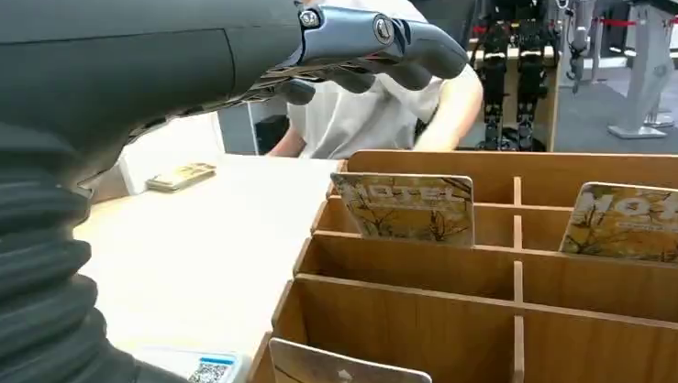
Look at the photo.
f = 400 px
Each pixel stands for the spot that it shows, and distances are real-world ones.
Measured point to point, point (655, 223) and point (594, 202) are two centimetres apart.
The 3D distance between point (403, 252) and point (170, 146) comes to fifty-seven centimetres.
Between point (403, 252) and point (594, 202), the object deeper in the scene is point (403, 252).
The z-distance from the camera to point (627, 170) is seventeen centimetres.
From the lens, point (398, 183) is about fourteen centimetres away.
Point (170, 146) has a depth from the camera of sixty-five centimetres.
